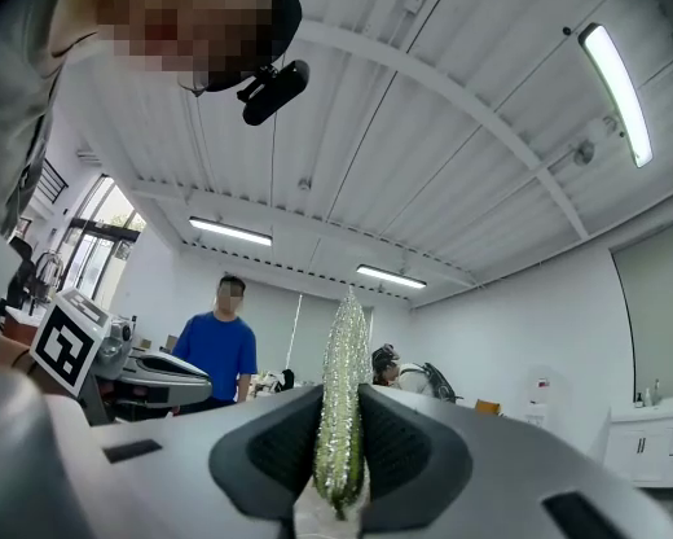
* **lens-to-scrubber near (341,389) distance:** 0.08 metres
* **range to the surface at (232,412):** 0.06 metres
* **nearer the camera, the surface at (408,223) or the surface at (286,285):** the surface at (408,223)
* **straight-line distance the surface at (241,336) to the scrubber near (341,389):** 1.38 metres
